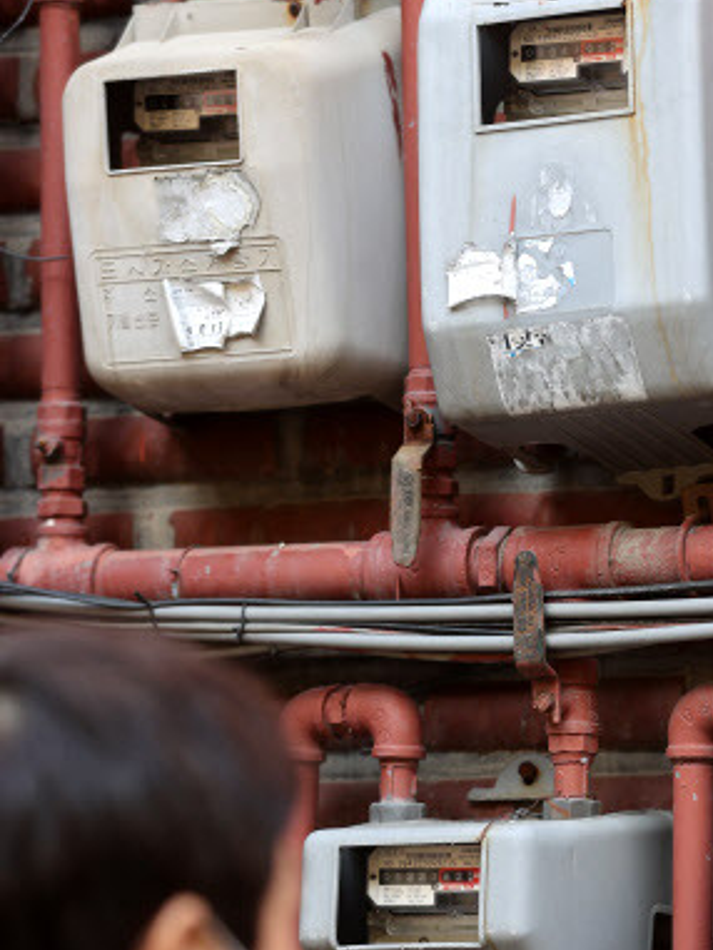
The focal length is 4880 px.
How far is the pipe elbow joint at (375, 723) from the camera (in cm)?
545.0
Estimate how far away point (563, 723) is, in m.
5.34
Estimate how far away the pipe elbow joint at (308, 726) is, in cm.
552.9
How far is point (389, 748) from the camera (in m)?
5.49
